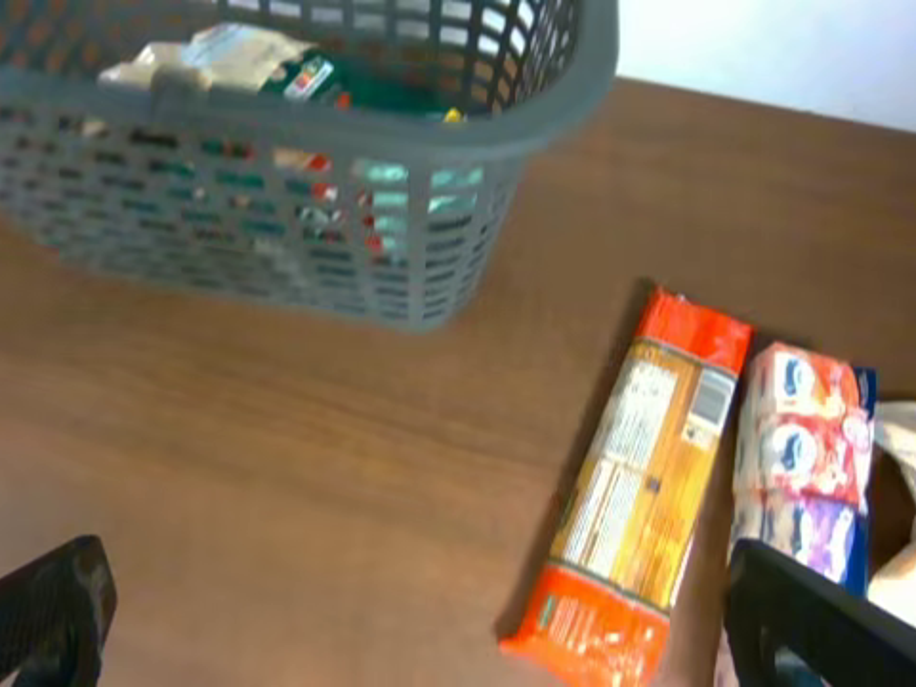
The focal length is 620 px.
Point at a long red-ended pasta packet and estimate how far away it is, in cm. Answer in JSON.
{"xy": [592, 630], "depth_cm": 39.0}
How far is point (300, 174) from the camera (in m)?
0.270
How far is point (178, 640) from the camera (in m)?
0.419
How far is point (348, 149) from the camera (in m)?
0.244
